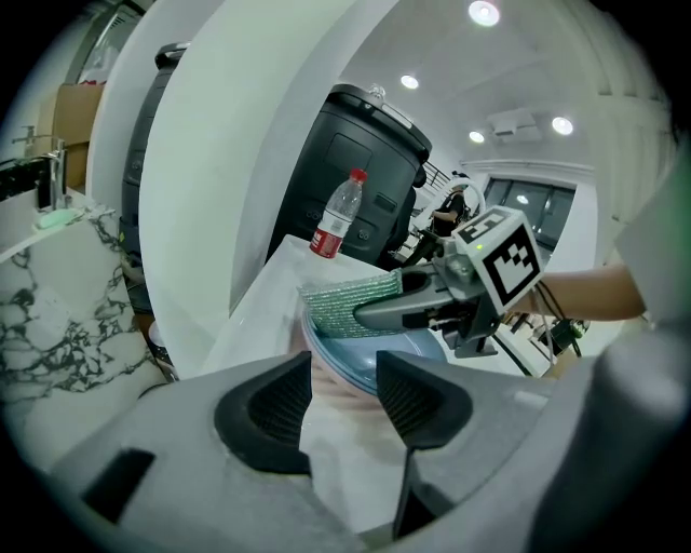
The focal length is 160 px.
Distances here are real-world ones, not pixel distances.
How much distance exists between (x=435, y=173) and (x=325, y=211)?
269.40 inches

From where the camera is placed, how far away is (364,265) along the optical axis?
1.546ft

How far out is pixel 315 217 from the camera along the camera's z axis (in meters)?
0.60

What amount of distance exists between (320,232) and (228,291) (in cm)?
20.5

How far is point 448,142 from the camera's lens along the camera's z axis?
14.347 ft

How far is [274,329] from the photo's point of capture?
180 mm

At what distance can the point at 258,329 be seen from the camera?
165 mm

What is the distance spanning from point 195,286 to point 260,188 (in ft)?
0.68

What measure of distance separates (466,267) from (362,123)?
0.63 metres

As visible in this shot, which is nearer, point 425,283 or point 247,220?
point 425,283

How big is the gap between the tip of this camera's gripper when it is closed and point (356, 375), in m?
0.06

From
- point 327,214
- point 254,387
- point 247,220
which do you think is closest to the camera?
point 254,387

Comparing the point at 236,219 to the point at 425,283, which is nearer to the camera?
the point at 425,283

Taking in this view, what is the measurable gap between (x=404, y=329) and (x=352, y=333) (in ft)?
0.20

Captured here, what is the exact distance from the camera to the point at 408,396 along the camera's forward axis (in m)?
0.06

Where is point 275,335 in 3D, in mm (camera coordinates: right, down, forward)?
(-81, 74, 175)

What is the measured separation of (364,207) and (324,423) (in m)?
0.66

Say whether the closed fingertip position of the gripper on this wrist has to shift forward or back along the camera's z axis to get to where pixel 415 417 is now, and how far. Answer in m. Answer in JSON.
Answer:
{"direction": "back", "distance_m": 0.053}

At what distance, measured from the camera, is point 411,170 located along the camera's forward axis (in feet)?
2.02

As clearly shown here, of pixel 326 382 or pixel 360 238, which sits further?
pixel 360 238

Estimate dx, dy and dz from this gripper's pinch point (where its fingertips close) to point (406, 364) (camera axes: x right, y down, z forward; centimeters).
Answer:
(2.2, -0.8, -3.9)

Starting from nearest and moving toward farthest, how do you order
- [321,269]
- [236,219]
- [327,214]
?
[236,219] → [327,214] → [321,269]

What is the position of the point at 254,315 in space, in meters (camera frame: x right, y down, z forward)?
(-0.107, 0.051, 0.174)

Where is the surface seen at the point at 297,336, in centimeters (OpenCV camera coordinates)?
(-6.2, 8.3, 19.8)

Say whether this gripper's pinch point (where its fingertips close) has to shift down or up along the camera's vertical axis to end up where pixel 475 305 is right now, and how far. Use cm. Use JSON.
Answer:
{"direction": "up", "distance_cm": 2.5}

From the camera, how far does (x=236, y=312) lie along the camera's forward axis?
0.16m

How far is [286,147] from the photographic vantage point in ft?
0.80
